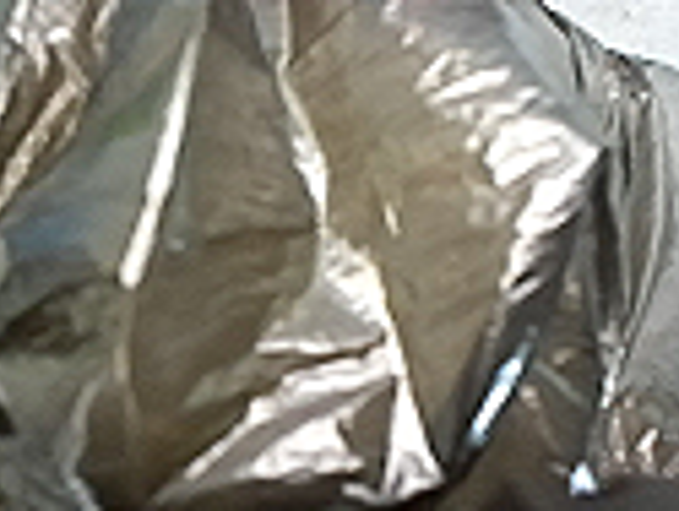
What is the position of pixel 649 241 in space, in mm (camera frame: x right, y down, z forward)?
(82, -4, 128)

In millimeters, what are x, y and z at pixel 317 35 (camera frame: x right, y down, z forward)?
(-6, -63, 141)

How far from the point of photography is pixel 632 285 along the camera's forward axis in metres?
0.12

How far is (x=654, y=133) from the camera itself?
0.464ft

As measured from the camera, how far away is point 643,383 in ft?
0.40

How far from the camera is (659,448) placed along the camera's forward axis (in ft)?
0.39

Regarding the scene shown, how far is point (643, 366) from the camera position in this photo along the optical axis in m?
0.12

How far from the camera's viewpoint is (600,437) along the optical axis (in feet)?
0.39

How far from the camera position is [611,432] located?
4.68 inches

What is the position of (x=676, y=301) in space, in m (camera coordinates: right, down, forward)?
(0.089, 0.012, 0.128)

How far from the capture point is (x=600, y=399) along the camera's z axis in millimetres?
119

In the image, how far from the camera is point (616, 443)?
0.390 feet
